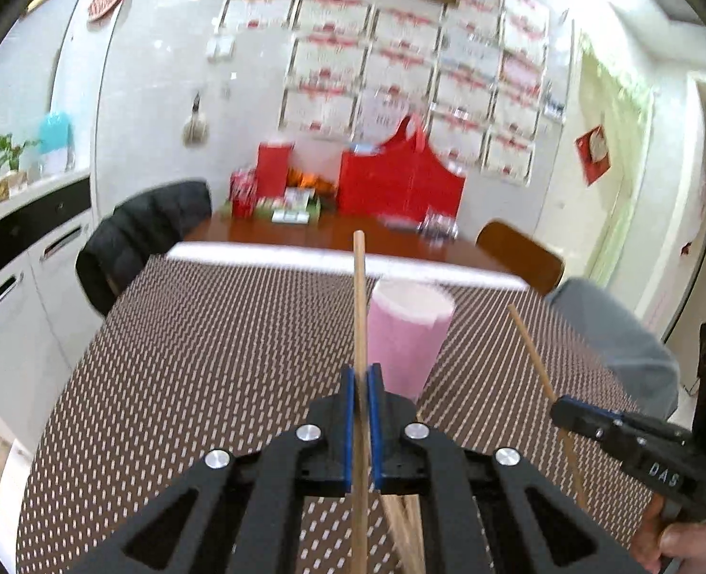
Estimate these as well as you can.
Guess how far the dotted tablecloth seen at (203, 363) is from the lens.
0.288 meters
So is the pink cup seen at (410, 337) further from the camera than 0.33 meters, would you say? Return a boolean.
false
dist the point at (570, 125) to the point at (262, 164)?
1.435 meters
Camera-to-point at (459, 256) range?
0.764 meters
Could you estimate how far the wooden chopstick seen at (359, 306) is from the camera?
0.150 meters
